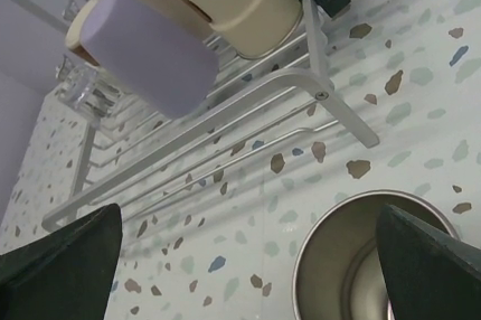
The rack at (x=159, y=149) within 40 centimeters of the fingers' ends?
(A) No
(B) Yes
B
